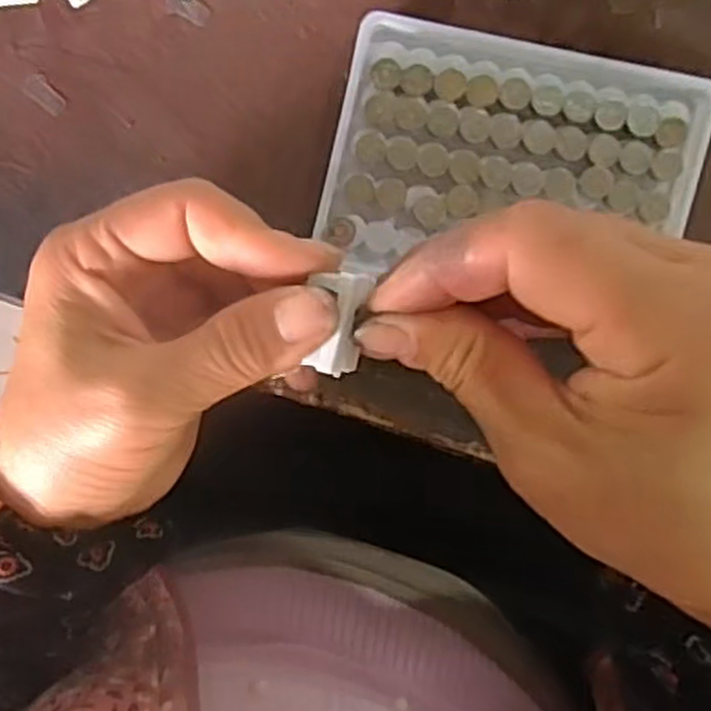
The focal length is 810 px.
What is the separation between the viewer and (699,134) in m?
0.322

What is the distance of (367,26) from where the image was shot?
0.299 metres

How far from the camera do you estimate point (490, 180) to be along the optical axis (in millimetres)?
309

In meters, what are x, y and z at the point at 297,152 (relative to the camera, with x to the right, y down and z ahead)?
(-0.024, -0.079, 0.312)

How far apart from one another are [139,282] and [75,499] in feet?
0.213

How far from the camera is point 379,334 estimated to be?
0.215 m

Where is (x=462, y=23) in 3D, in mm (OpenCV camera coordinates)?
(37, -125, 314)

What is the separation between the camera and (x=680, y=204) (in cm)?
32.4

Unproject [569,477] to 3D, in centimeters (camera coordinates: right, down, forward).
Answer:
(4.6, 2.7, 20.3)

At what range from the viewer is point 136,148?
301mm

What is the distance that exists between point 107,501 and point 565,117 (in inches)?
8.30

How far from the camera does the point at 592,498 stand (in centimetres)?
20.3

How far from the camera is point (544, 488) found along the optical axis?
208mm

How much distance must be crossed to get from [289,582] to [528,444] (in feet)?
0.668

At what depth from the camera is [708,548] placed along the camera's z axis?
20.0 cm

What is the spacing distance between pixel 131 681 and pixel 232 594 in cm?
10.4

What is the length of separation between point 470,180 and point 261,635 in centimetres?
20.4
